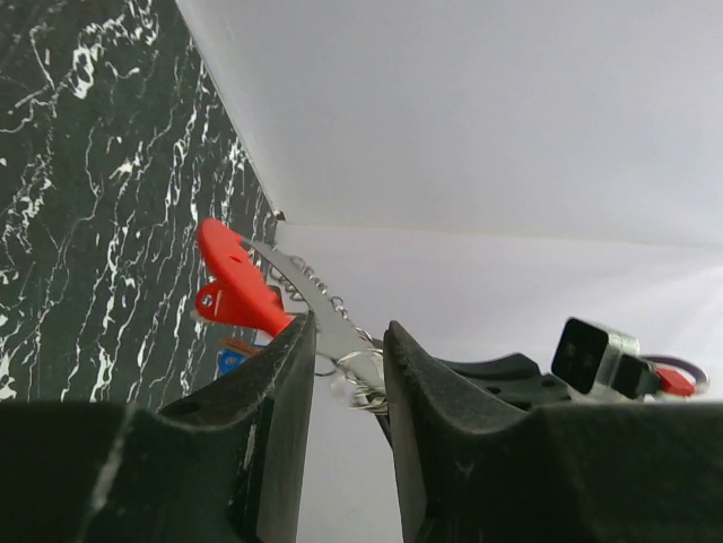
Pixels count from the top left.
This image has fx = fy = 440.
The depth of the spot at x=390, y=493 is 73.1 cm.
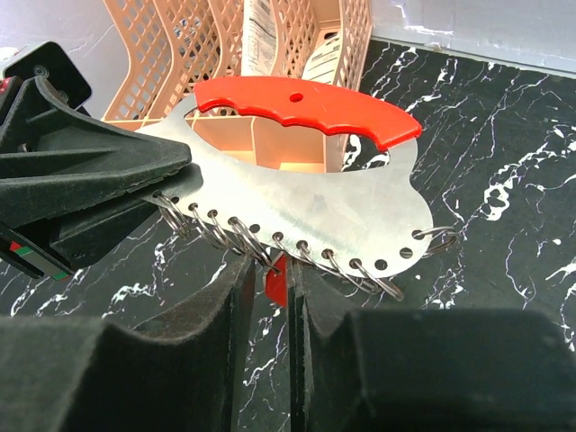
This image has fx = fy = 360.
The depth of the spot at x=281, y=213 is 14.8 cm.
